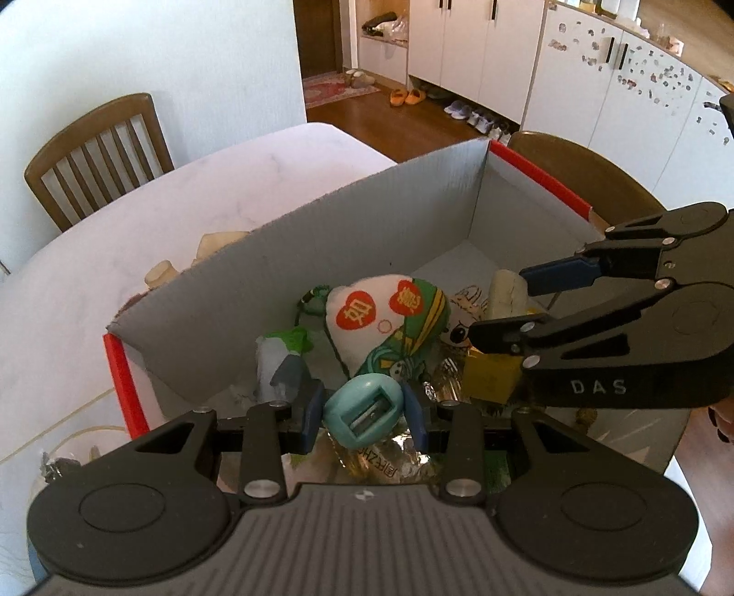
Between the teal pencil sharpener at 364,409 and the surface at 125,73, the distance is 112.7 cm.
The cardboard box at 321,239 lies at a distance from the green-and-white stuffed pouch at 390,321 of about 6.4 cm.
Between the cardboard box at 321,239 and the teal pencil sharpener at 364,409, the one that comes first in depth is the teal pencil sharpener.
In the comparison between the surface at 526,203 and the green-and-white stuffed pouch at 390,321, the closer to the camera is the green-and-white stuffed pouch at 390,321.
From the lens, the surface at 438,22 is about 154.8 cm away.
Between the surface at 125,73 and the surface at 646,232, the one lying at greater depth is the surface at 125,73.
